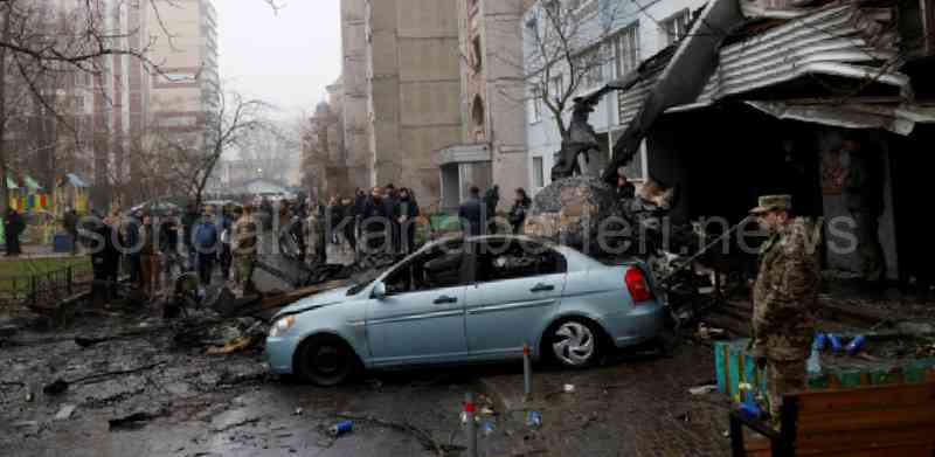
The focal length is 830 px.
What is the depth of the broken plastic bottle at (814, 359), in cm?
668.0
